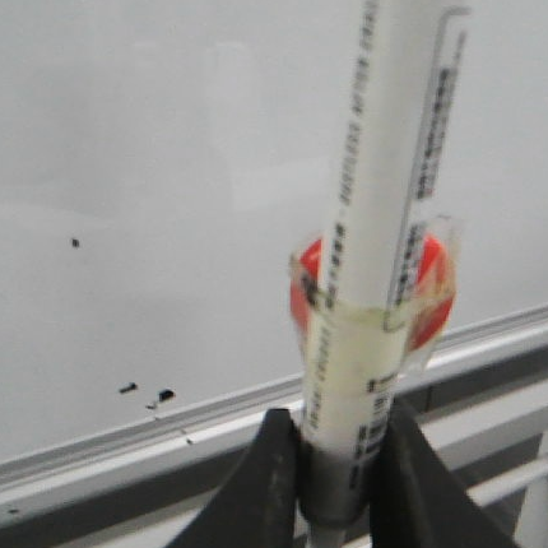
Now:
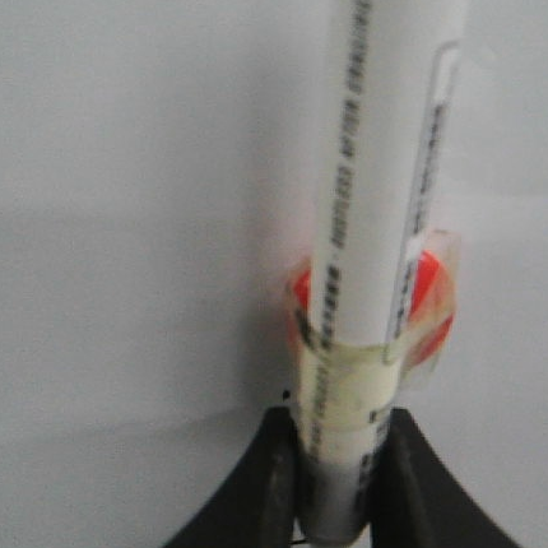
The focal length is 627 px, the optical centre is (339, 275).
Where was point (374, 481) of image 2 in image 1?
on the gripper
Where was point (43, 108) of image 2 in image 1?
out of view
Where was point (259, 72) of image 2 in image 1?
out of view
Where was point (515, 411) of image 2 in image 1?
[272, 235]
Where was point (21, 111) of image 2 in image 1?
out of view
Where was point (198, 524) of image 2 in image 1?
on the gripper
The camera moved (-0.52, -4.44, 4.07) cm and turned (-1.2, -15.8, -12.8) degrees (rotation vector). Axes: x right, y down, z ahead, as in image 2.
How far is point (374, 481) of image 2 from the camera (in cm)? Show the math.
Match in image 1: it moves with the camera, so can't triangulate
Estimated depth: about 10.8 cm
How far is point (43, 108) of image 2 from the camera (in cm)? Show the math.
Match in image 1: out of view, so can't triangulate
Estimated depth: about 8.9 cm
